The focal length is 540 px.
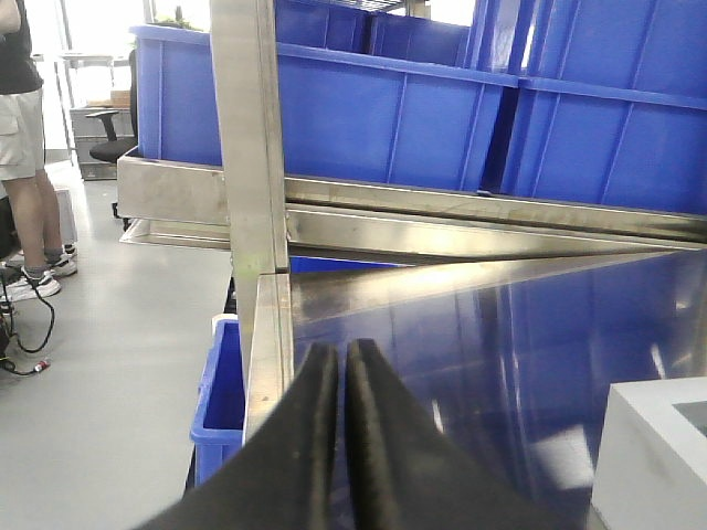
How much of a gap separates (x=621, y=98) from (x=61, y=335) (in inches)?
83.35

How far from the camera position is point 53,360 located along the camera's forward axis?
1.97 metres

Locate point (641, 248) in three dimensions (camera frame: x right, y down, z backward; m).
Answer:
(0.377, 0.011, -0.701)

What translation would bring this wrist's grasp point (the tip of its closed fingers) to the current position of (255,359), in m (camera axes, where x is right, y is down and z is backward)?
(-0.073, 0.069, -0.333)

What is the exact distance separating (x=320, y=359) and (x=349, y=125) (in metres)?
0.61

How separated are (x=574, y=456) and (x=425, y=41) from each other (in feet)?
4.37

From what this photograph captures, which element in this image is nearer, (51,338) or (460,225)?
(460,225)

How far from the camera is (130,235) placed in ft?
2.22

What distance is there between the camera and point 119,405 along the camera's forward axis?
1723 mm

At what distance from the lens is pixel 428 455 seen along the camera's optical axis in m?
0.08

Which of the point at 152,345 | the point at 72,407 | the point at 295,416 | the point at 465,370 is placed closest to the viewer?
the point at 295,416

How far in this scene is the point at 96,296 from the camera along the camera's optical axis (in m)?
2.45

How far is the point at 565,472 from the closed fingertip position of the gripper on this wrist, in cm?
27.1

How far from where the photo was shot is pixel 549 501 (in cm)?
30.9

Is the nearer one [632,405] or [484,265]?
[632,405]

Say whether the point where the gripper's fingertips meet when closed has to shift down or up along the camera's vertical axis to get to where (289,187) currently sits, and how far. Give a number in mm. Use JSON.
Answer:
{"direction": "up", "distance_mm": 95}

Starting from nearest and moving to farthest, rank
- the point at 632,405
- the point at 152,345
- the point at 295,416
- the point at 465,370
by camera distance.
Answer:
the point at 295,416, the point at 632,405, the point at 465,370, the point at 152,345

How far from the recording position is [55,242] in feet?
8.69

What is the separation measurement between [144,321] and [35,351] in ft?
1.28

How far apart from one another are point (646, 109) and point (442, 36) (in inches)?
29.41

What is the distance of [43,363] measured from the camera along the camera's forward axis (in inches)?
76.35

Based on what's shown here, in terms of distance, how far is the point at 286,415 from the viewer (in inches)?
3.40

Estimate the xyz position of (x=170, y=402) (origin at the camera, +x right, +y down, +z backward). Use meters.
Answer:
(-0.544, 0.511, -1.729)

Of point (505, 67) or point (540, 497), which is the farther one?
point (505, 67)

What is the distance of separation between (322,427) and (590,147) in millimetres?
749

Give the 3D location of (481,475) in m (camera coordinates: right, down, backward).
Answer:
(0.018, 0.031, -0.073)

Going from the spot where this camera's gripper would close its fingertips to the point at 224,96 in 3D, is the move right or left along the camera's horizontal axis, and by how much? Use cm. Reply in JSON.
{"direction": "left", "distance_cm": 12.3}
